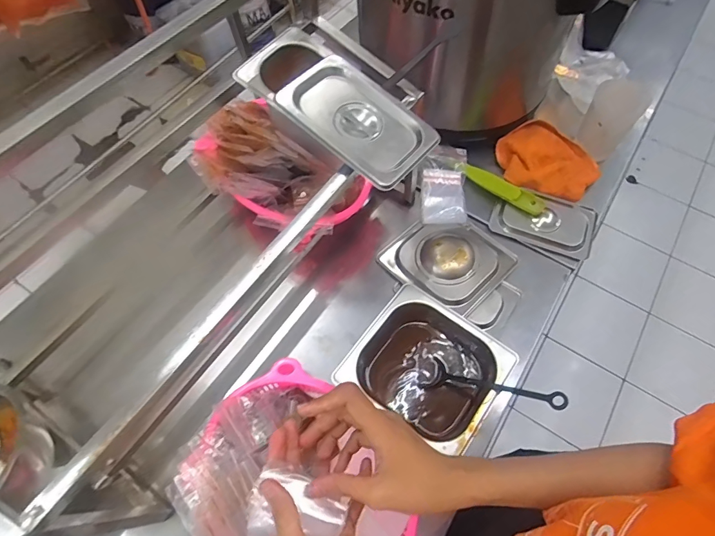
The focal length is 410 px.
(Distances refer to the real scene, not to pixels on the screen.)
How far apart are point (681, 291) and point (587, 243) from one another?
3.380 ft

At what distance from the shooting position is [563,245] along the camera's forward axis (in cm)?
64.4

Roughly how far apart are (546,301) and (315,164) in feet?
1.358

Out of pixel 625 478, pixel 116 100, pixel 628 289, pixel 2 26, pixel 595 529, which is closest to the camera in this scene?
pixel 595 529

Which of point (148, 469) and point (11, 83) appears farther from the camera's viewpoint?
point (11, 83)

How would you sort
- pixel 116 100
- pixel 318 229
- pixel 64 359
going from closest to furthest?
pixel 318 229
pixel 64 359
pixel 116 100

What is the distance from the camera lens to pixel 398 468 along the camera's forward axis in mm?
330

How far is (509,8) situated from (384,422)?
60.1 cm

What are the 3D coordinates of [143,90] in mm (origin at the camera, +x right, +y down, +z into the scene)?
(-977, -826, 2017)

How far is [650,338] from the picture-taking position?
1.405 metres

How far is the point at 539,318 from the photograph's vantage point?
2.014 ft

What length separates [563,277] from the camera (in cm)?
62.5

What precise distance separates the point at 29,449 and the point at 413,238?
1.755ft

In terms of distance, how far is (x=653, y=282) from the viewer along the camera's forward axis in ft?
4.418

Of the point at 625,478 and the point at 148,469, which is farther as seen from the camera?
the point at 148,469

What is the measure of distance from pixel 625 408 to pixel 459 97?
1.181 meters

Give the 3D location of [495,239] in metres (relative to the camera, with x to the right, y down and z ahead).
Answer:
(0.232, -0.047, 0.654)

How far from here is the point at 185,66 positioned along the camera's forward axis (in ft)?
6.619

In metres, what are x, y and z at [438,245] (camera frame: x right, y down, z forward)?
(0.135, -0.038, 0.654)

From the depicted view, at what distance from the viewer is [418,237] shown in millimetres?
676

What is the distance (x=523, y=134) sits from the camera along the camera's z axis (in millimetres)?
746

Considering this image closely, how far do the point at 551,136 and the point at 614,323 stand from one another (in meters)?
1.080

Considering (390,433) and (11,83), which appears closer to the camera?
(390,433)
